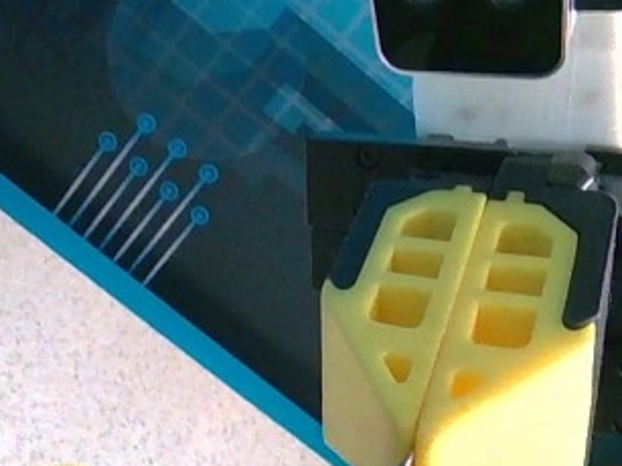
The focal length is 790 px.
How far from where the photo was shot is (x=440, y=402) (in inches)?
4.90

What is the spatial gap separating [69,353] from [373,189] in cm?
51.4

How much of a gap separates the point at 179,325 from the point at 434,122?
0.612 meters

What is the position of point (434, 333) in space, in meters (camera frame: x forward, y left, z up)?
(0.136, -0.021, -0.017)

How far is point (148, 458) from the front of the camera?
60.1 cm

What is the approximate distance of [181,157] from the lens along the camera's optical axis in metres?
0.736

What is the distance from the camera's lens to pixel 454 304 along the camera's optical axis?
0.464 feet

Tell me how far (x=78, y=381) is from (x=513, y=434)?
1.758 feet

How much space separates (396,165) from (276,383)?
639 mm

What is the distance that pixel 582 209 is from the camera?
0.513ft

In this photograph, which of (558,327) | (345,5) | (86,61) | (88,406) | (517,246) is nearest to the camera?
(558,327)

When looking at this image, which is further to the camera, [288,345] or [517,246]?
[288,345]

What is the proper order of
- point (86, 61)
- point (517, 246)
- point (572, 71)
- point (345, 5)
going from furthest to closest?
point (86, 61) → point (345, 5) → point (572, 71) → point (517, 246)

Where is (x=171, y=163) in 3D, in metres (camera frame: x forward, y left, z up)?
(0.740, 0.130, 0.066)

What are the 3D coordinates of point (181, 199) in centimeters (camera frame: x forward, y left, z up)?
(75.0, 12.2, 3.2)

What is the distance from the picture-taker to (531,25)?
162 mm

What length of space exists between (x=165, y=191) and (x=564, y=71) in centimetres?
60.1

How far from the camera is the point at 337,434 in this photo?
14.6 centimetres

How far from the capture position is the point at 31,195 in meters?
0.771

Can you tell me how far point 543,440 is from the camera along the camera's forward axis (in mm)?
130

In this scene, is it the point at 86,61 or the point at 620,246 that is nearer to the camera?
the point at 620,246

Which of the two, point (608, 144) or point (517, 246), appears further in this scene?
point (608, 144)

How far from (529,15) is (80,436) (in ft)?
1.641
